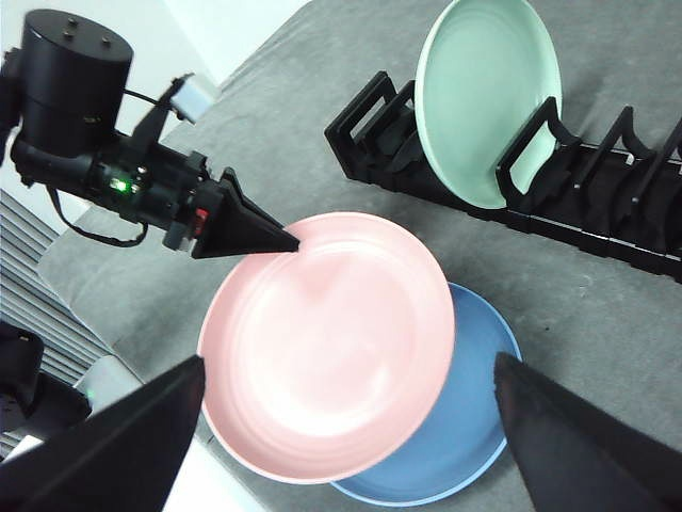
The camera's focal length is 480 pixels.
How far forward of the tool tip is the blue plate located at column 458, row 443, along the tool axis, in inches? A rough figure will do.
roughly 7 inches

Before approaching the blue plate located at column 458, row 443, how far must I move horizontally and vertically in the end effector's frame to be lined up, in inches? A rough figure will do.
right by 3 inches and down by 8 inches

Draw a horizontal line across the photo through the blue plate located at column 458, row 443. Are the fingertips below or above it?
above

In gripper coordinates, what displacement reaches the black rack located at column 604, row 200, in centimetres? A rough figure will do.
right by 23 centimetres, down by 4 centimetres and forward by 32 centimetres

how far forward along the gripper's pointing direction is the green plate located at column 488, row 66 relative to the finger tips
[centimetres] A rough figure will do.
roughly 40 centimetres

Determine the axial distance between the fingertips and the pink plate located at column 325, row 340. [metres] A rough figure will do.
roughly 0.23 metres

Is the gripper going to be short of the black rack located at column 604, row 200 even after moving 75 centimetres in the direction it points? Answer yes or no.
no

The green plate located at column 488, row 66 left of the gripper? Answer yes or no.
no

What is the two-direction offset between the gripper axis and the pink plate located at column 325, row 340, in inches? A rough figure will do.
left by 1 inch and down by 5 inches

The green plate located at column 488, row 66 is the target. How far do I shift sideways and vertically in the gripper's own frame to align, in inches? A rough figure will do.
right by 5 inches and up by 3 inches

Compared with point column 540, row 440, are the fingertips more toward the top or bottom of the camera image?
top

